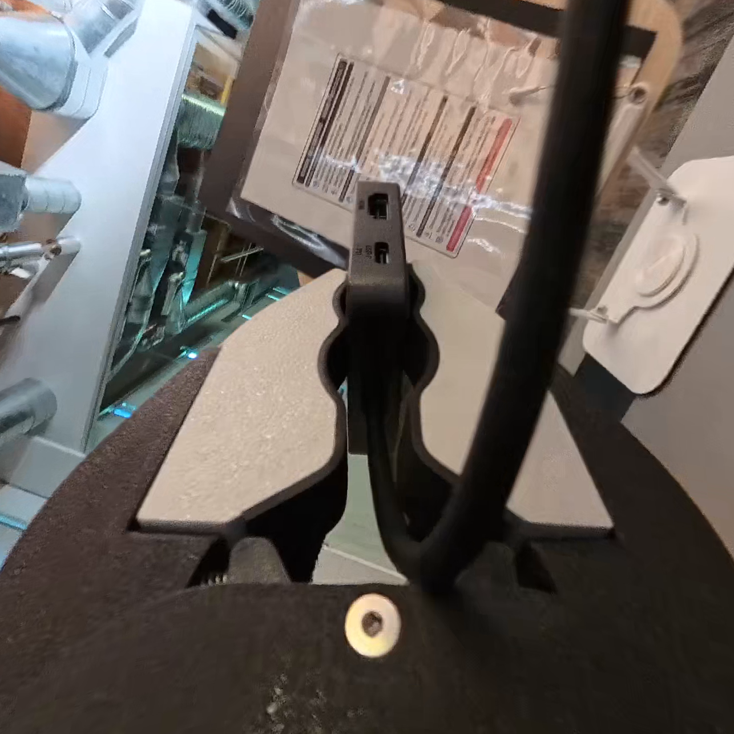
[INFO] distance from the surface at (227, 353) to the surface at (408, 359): 4.1 cm.
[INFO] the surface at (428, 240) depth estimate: 39.8 cm.
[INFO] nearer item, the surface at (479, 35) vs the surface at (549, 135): The surface at (549, 135).
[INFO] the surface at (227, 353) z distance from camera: 9.4 cm.
